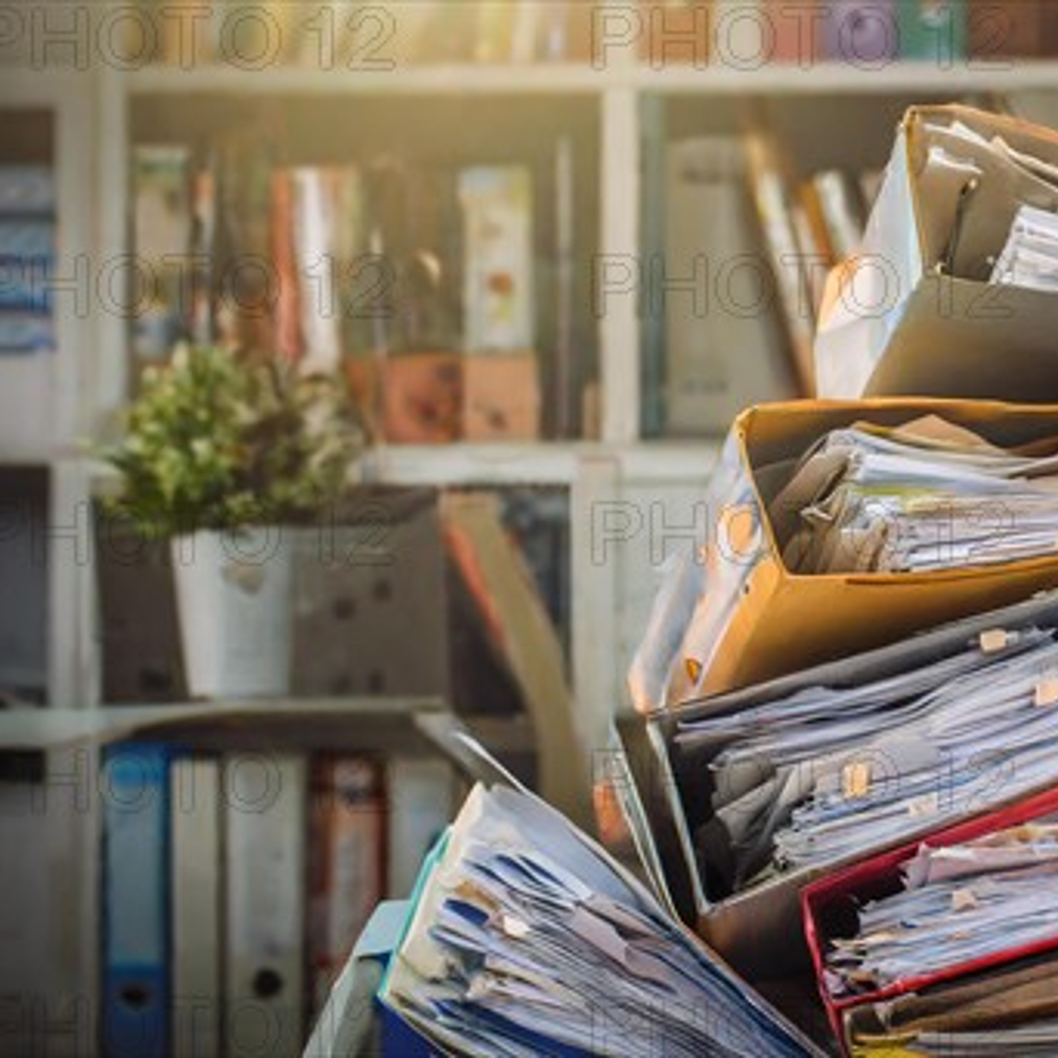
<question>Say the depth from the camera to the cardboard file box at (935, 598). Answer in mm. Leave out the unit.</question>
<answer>1322</answer>
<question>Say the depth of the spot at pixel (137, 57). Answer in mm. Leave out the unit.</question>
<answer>2352</answer>
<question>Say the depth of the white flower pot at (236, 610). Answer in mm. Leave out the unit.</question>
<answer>2326</answer>
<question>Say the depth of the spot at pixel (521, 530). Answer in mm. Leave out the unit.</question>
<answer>2366</answer>
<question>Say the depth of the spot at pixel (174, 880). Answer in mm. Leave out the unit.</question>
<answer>2344</answer>
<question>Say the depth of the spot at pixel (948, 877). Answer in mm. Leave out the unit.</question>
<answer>1263</answer>
